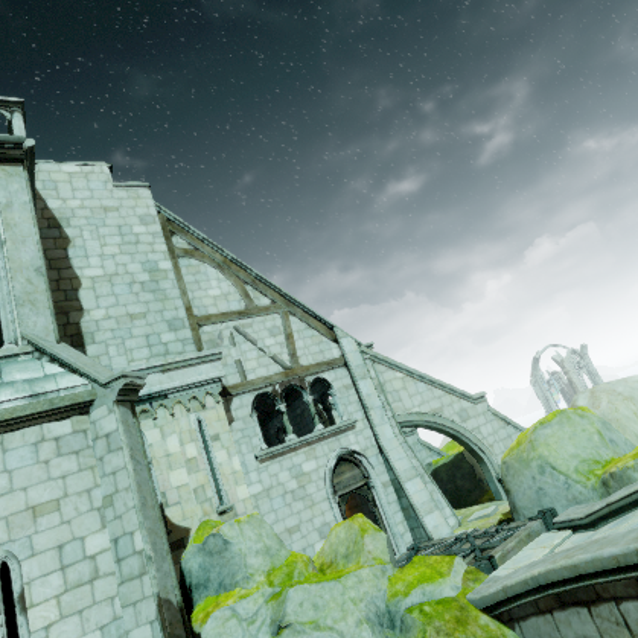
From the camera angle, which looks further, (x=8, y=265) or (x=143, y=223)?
(x=143, y=223)

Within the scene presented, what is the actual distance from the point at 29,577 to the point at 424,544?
1015cm

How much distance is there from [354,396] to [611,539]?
427 inches

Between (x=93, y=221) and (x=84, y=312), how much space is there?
2.97 meters

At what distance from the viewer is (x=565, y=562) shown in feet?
20.6

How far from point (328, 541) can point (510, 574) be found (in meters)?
3.75

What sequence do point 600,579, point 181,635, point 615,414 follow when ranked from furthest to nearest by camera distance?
point 615,414 > point 181,635 > point 600,579

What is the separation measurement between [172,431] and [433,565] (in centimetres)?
718

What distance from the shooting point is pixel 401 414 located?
1694 cm

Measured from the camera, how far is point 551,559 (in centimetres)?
679

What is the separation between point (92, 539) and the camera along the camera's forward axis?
8.57m

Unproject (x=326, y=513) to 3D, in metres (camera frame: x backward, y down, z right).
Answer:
(-14.58, 5.58, 0.32)

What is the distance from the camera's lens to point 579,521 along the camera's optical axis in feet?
31.0

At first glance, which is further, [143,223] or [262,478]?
[143,223]

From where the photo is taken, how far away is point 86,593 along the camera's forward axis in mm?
8261

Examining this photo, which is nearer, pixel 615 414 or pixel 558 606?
pixel 558 606

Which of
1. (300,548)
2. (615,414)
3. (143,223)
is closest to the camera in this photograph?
(300,548)

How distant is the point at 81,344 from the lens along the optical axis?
13344mm

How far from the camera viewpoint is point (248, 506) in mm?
12898

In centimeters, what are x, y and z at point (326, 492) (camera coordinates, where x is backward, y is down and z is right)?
(-1481, 506, 32)

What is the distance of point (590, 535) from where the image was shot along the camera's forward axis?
9.15 m

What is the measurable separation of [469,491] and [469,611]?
12.8 metres

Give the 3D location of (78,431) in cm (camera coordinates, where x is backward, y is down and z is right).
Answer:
(-914, 191, -407)
